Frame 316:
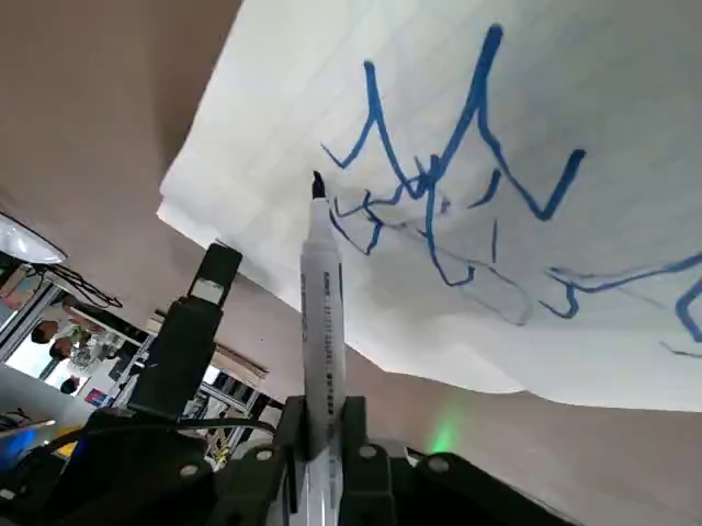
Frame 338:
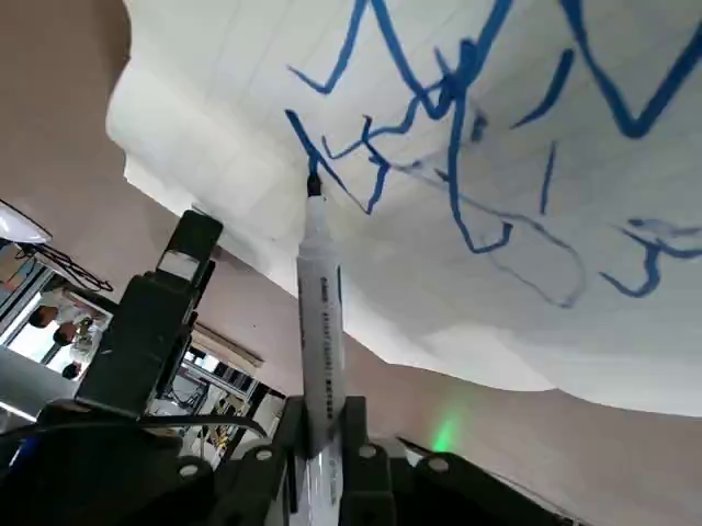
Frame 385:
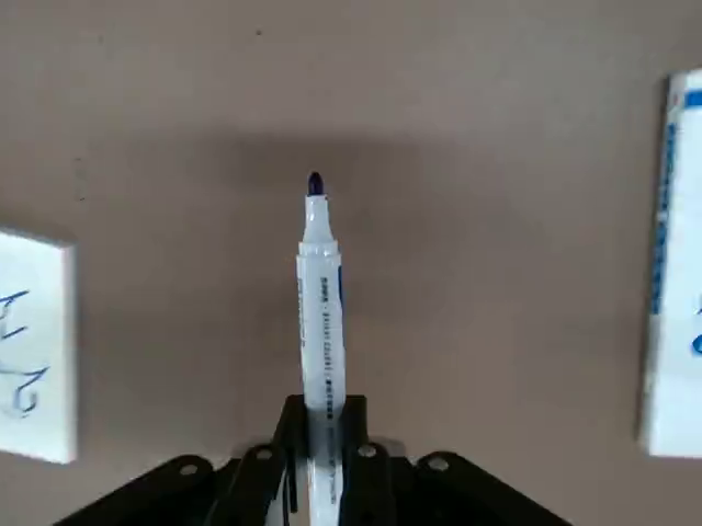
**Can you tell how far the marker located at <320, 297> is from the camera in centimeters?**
From the viewpoint of this photo, the marker located at <320, 297> is 13.6 cm away.

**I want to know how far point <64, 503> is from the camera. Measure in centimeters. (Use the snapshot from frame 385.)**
The z-distance from the camera to point <64, 503> is 40.4 cm.

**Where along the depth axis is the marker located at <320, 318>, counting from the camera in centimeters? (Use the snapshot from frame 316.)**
The camera sees the marker located at <320, 318> at a depth of 13.7 cm.

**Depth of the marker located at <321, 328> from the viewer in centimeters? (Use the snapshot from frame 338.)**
The marker located at <321, 328> has a depth from the camera of 13.7 cm.

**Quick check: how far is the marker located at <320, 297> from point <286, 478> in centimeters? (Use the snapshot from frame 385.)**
The real-world distance between the marker located at <320, 297> and point <286, 478> is approximately 5.2 cm.

